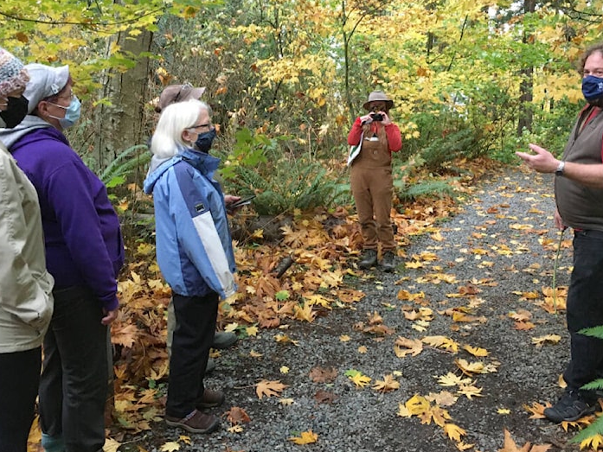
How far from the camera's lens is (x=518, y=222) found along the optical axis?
27.6 feet

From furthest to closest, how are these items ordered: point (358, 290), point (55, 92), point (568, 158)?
1. point (358, 290)
2. point (568, 158)
3. point (55, 92)

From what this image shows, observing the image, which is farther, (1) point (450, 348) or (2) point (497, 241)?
(2) point (497, 241)

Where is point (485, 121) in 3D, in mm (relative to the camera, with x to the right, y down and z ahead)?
(4948, -2809, 13639)

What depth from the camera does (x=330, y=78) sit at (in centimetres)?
1049

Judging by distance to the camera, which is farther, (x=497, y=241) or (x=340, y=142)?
(x=340, y=142)

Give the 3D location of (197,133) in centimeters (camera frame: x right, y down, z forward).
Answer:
(-63, -56, 319)

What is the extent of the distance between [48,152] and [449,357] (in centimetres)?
335

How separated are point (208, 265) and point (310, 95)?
7260 mm

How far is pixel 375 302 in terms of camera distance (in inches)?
217

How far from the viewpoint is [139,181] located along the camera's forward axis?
655cm

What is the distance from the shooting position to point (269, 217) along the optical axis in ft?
23.3

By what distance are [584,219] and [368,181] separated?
3.28 meters

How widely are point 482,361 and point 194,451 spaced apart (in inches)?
92.4

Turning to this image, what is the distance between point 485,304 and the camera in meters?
5.36

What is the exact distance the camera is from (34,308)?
214cm

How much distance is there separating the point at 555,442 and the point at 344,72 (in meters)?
8.93

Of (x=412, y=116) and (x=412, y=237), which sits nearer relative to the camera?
(x=412, y=237)

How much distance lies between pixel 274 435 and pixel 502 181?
9999 mm

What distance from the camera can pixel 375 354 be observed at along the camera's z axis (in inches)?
174

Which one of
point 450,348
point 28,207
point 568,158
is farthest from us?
point 450,348

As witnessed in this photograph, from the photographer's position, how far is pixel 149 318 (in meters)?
4.52

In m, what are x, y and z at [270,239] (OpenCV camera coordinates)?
(-0.40, 0.18, 6.87)
